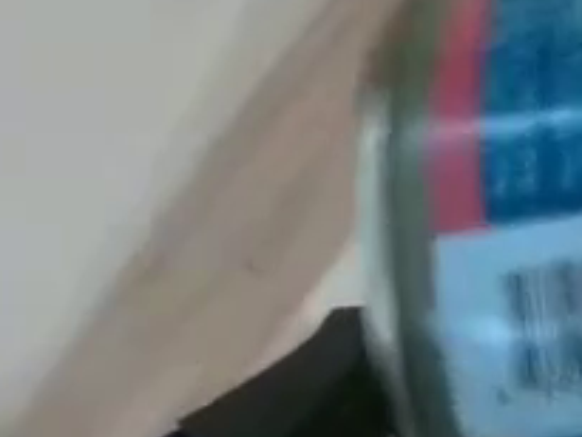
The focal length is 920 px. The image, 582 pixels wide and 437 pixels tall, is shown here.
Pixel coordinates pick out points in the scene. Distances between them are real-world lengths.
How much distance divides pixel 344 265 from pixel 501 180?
0.105 meters

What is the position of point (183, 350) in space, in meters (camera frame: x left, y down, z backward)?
(0.021, 0.027, -0.204)

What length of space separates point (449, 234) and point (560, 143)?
1.3cm

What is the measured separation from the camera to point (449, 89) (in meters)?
0.084

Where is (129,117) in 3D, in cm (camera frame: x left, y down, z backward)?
(3.1, -2.0, -19.7)

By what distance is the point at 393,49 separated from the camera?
9.1 centimetres

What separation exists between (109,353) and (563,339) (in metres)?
0.151

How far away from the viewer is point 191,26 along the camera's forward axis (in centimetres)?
18.6

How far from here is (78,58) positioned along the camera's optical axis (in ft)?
0.654

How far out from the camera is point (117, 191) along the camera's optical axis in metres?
0.203

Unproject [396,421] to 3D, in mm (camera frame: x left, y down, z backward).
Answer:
(-10, 19, -86)

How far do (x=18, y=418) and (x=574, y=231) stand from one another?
180 millimetres

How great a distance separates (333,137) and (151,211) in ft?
0.144

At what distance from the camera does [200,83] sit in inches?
7.40

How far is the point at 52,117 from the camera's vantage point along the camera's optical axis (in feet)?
0.675

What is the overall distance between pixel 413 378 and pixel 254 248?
11.0 centimetres

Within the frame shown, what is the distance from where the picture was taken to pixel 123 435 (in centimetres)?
21.7

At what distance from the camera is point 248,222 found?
0.624 feet
